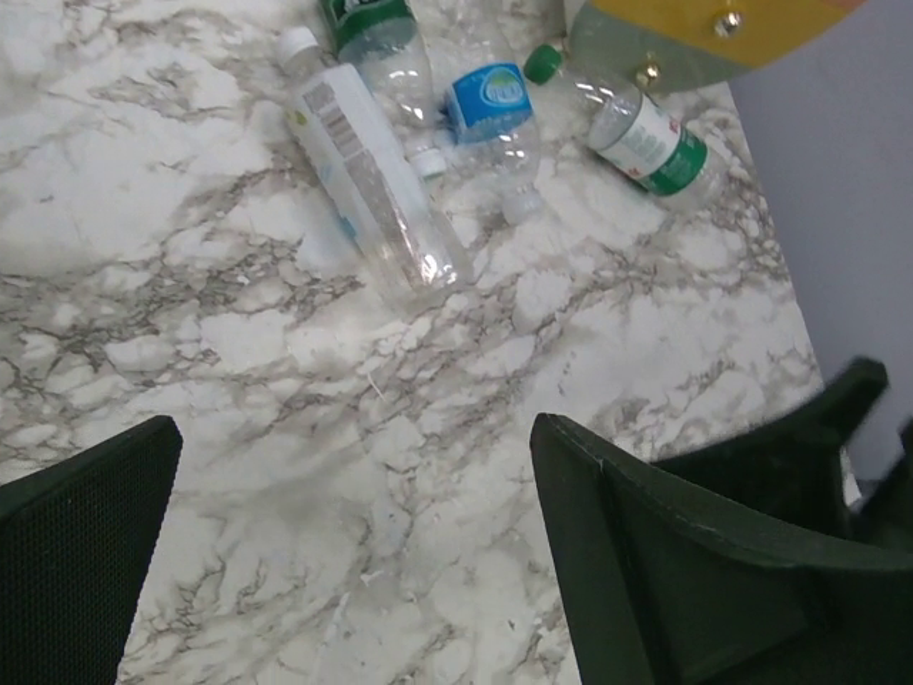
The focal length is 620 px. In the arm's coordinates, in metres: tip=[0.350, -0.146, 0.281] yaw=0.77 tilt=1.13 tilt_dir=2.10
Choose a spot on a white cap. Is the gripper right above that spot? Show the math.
White cap: at (296, 42)
Spot straight below the gripper: (176, 457)
Error right in the image ≈ 0.056 m
Error up in the image ≈ 0.279 m
Image right, in the arm's axes = (cos(yaw), sin(yaw)) = (cos(0.77), sin(0.77)) = (0.718, 0.696)
Image up, in the arm's axes = (-sin(yaw), cos(yaw)) = (-0.696, 0.718)
Move = error right · image right + error up · image up = 0.056 · (0.718, 0.696) + 0.279 · (-0.696, 0.718) = (-0.154, 0.239) m
Target = tip + move = (0.350, -0.146) + (-0.154, 0.239) = (0.196, 0.093) m
Length of the move = √((-0.154)² + 0.239²) = 0.284 m
Lined up (within 0.02 m)? 0.284 ≥ 0.02, so no
